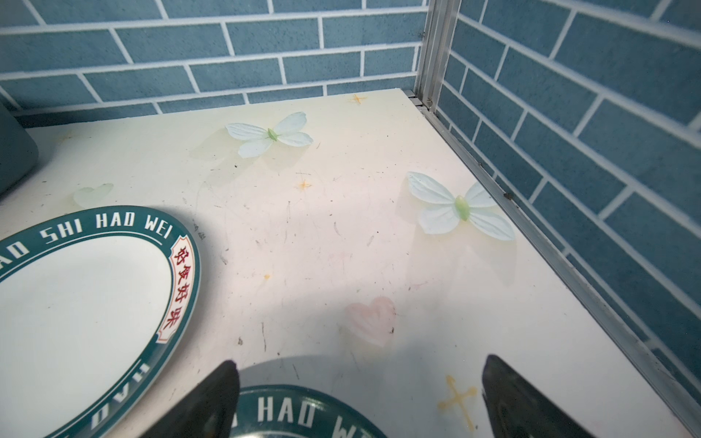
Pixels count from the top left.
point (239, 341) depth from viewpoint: 164mm
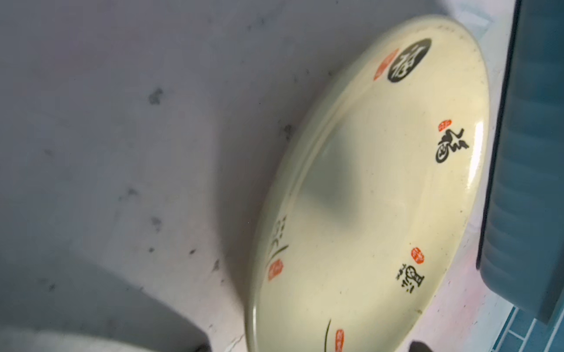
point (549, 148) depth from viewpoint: 168mm
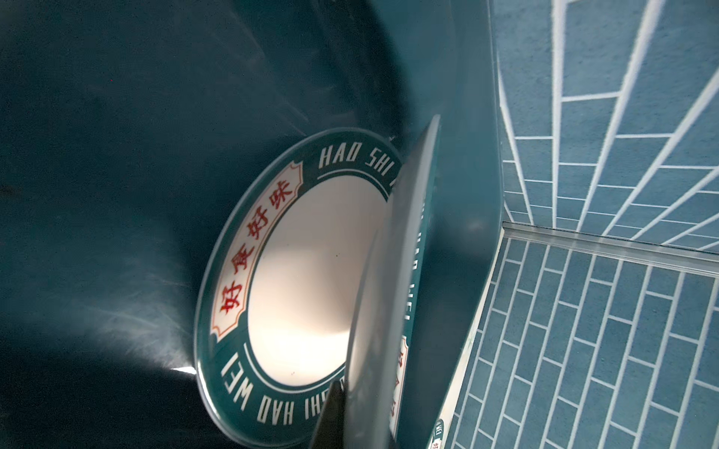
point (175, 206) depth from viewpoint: 98mm
